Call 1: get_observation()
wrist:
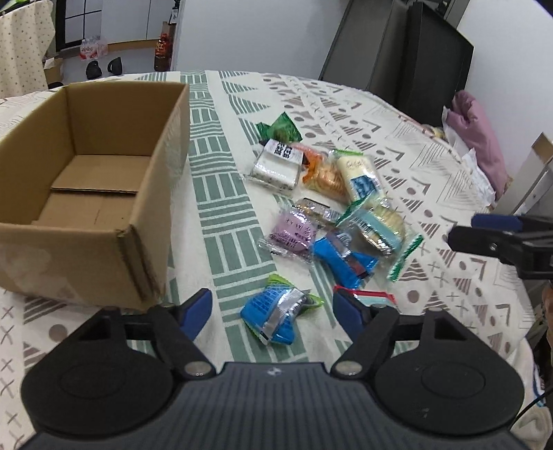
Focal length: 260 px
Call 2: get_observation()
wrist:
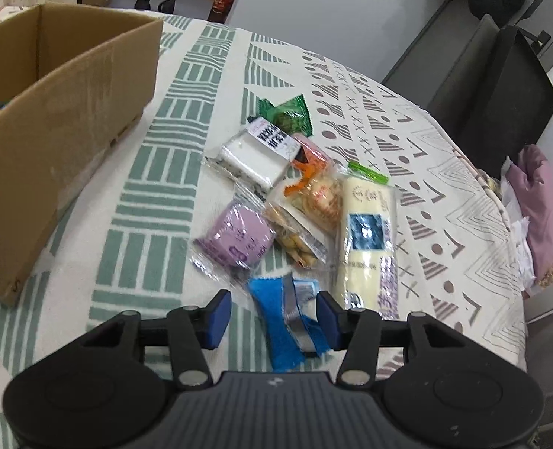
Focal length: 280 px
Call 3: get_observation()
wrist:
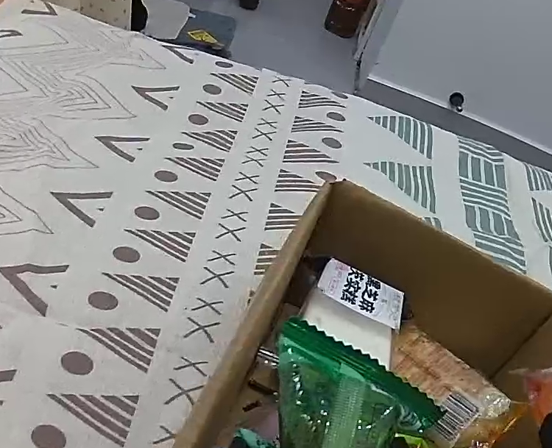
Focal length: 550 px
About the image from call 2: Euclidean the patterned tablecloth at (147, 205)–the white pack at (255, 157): 9.1 cm
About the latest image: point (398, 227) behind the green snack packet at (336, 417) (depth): 15.7 cm
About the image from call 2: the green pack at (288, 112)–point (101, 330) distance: 24.7 cm
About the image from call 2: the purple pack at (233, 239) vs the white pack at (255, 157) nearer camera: The purple pack
